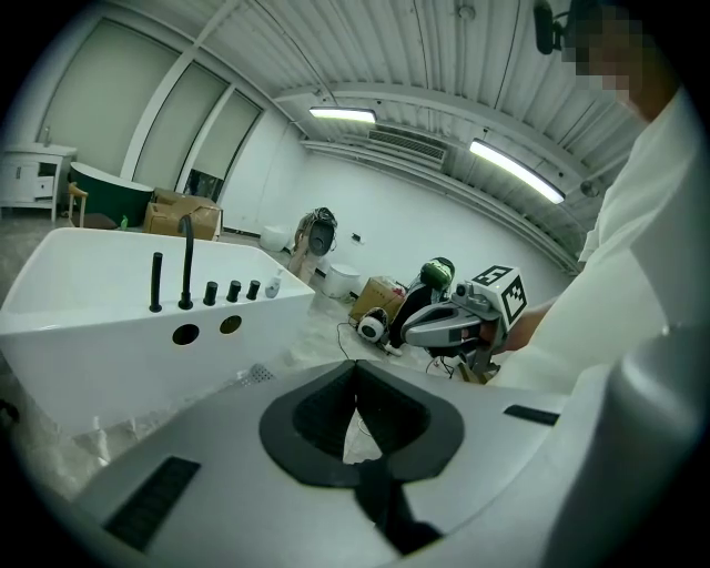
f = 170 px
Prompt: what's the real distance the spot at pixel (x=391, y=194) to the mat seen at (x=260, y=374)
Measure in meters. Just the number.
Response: 3.198

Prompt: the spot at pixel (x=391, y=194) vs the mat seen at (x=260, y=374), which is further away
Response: spot at pixel (x=391, y=194)

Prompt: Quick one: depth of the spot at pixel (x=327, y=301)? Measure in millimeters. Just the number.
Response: 2551

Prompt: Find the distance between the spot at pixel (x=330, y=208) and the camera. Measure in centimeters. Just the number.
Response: 332.4

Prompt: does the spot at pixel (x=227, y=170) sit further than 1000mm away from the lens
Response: Yes.

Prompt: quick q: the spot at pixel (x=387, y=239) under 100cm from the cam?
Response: No.

